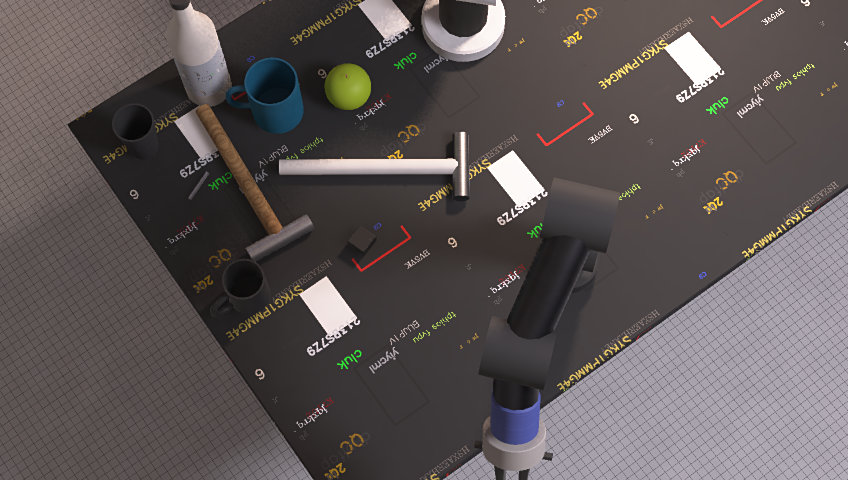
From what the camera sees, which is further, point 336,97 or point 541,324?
point 336,97

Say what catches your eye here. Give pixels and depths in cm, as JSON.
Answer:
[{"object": "hammer", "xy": [253, 193], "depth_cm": 232.0}]

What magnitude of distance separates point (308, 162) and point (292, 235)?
12.5 centimetres

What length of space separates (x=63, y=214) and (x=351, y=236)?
0.992 meters

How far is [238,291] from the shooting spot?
90.06 inches

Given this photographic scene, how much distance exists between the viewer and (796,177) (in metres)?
2.347

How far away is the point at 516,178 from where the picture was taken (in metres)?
2.352

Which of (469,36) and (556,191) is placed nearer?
(556,191)

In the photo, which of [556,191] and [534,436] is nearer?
[556,191]

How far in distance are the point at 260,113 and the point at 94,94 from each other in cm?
95.0

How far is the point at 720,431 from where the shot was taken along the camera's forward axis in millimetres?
2886

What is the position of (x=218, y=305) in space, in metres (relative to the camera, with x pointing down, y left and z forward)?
(0.100, 0.312, 2.215)

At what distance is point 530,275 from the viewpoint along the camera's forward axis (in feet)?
5.865

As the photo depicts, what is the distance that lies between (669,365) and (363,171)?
91.3cm

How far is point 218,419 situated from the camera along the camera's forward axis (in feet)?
9.528

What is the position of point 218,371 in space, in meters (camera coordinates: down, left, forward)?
(0.265, 0.414, 2.937)

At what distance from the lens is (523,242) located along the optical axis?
91.13 inches

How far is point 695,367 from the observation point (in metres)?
2.930
